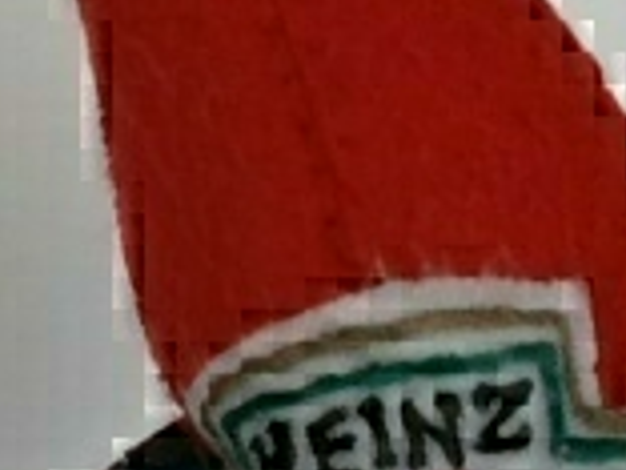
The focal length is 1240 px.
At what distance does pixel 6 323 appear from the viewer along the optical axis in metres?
0.256

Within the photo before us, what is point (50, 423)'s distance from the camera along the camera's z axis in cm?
25.4

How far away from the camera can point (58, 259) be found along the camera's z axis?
258mm

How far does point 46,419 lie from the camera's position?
0.254 metres
